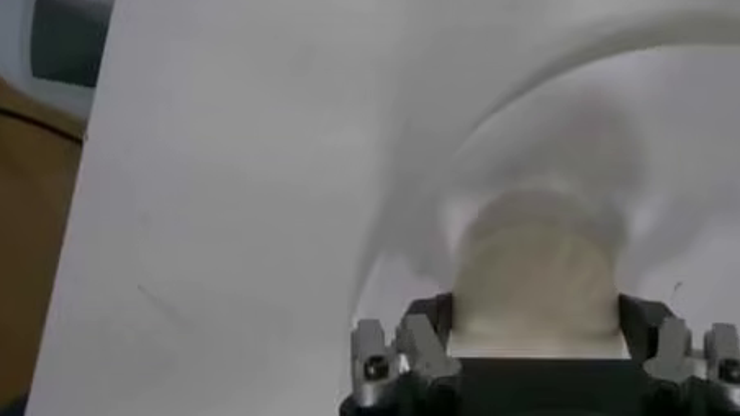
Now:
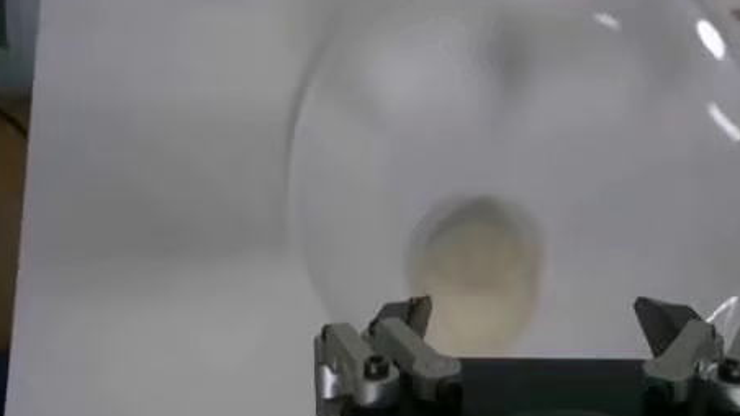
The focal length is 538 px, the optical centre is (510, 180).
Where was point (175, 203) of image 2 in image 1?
[213, 360]
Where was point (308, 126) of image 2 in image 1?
[386, 281]
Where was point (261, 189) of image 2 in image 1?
[319, 351]
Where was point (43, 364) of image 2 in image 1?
out of view
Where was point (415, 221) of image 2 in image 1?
out of view
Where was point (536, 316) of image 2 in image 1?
out of view
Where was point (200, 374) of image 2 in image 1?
out of view
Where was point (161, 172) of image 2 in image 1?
[200, 318]
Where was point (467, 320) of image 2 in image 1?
out of view
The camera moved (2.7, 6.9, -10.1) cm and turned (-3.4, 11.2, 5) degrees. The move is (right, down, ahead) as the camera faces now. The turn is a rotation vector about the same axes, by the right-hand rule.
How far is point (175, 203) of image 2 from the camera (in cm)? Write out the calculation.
Match in image 1: (213, 360)
Lens distortion: small
Corrected for the turn = (213, 360) rotated by (3.4, -11.2, -5) degrees = (84, 380)
Disparity in y = 380 - 203 = 177 px
Pixels from centre = 380 - 180 = 200 px
Depth = (focal length × move down - pixels from centre × move ahead) / disparity = (538 × 6.9 - 200 × (-10.1)) / 177 = (3712.2 - (-2020)) / 177 = 5732.2 / 177 = 32.4 cm
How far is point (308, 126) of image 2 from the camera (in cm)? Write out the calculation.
Match in image 1: (386, 281)
Lens distortion: small
Corrected for the turn = (386, 281) rotated by (3.4, -11.2, -5) degrees = (279, 269)
Disparity in y = 269 - 126 = 143 px
Pixels from centre = 269 - 180 = 89 px
Depth = (focal length × move down - pixels from centre × move ahead) / disparity = (538 × 6.9 - 89 × (-10.1)) / 143 = (3712.2 - (-898.9)) / 143 = 4611.1 / 143 = 32.2 cm
